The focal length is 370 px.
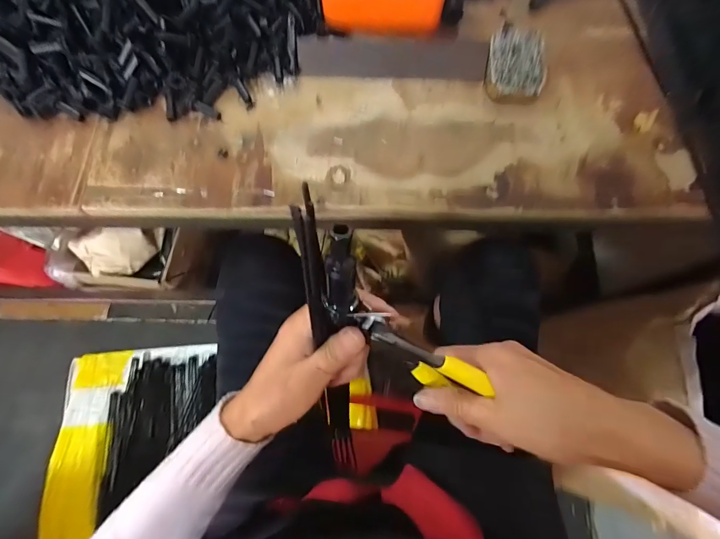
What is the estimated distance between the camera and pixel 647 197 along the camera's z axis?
0.378 meters

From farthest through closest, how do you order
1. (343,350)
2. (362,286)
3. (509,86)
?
1. (362,286)
2. (509,86)
3. (343,350)

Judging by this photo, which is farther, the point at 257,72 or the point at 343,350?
the point at 257,72

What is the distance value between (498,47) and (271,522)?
0.579 metres

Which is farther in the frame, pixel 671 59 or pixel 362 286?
pixel 362 286

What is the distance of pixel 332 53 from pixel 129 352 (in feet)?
3.310

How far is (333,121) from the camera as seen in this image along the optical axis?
0.420m

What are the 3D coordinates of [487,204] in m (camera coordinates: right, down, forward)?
(0.136, -0.069, 0.388)

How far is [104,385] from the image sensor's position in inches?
39.83

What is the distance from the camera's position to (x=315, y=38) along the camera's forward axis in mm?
434

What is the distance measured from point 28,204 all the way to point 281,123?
0.931 feet

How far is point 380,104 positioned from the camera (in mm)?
422

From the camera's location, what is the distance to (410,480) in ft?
1.318

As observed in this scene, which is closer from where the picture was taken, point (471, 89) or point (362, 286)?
point (471, 89)

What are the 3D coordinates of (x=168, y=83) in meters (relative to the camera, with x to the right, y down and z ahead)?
(-0.214, -0.208, 0.409)

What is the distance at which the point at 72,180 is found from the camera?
15.76 inches

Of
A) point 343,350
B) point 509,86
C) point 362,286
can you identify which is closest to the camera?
point 343,350

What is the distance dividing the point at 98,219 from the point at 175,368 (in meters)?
0.776

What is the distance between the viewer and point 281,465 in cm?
46.9

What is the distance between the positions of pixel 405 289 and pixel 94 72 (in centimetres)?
77.6

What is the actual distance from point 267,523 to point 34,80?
1.820ft

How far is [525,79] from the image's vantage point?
40.4cm

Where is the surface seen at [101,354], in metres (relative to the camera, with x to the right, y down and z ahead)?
(-0.738, 0.243, 1.045)
